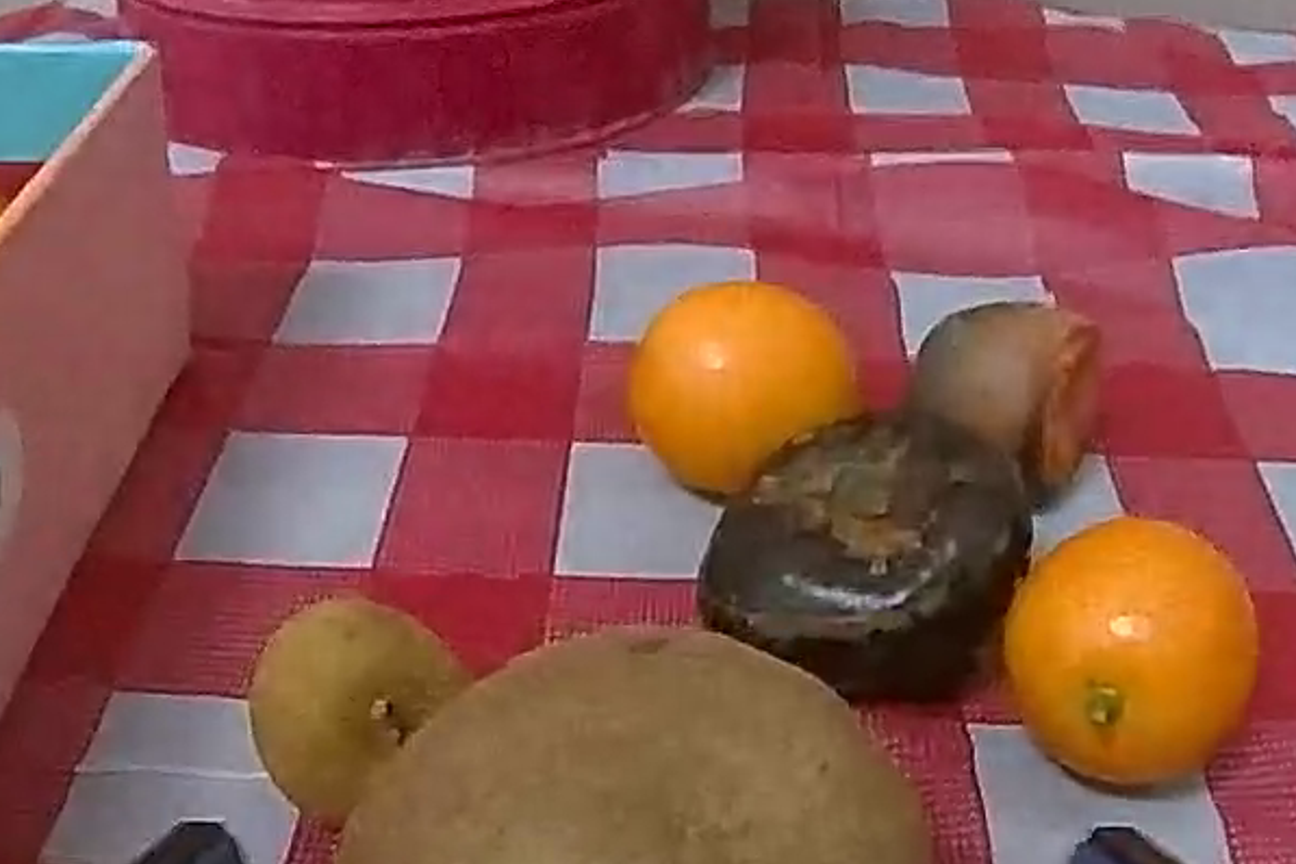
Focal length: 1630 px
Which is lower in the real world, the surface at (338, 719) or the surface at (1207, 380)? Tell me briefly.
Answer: It's the surface at (1207, 380).
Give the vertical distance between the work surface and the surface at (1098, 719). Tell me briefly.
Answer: It's 1.6 cm up.
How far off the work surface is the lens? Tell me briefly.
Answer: It's 14.1 cm up.
